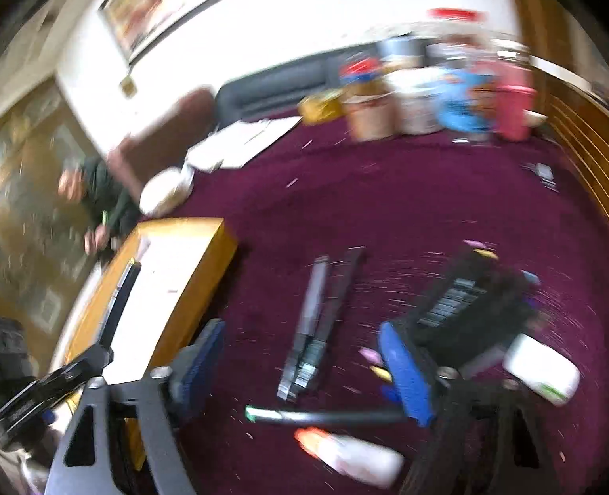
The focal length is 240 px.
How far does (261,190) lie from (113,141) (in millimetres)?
3228

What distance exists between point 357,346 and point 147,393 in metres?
0.16

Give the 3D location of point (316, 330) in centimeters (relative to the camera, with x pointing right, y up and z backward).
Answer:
(1.1, -7.0, -19.7)

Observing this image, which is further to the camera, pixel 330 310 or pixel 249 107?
pixel 249 107

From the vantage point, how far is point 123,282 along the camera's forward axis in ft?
0.51

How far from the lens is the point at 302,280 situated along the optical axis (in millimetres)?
237

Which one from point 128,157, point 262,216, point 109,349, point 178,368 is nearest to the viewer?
point 178,368

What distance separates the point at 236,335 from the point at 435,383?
19.3 centimetres

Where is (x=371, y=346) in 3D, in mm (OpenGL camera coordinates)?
(53, -77, -175)

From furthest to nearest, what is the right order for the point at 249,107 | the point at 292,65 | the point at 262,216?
the point at 249,107 → the point at 292,65 → the point at 262,216

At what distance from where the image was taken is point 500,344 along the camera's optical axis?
4.94 inches

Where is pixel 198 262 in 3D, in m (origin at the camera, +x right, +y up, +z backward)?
(-0.115, -0.015, -0.246)

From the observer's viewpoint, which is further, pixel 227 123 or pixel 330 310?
pixel 227 123

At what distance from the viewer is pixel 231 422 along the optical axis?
0.523ft

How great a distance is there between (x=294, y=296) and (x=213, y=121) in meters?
1.81

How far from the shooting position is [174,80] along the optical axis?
1.52 m

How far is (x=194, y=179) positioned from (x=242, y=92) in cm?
122.3

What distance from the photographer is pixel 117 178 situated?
45.01 inches

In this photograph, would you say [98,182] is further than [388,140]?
Yes

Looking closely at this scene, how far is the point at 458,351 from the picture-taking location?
133 mm

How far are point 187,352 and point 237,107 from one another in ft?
5.62

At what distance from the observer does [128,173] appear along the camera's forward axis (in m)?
1.08

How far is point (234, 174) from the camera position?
0.44m
